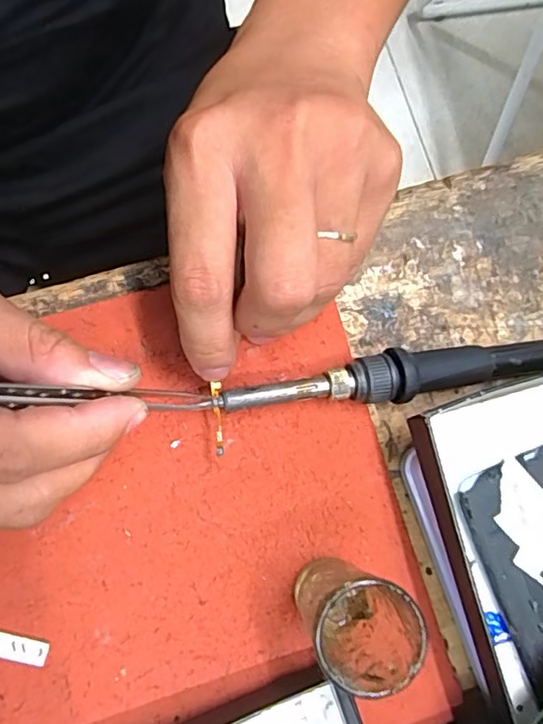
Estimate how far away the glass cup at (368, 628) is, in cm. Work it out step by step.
Edges: (356, 566), (356, 697)
Physical size ≈ 4.7 cm
Size in the image = 697 - 566 = 131 px
Focal length ≈ 560 px
Distance = focal length · physical size / size in the image = 560 · 4.7 / 131 = 20.1 cm
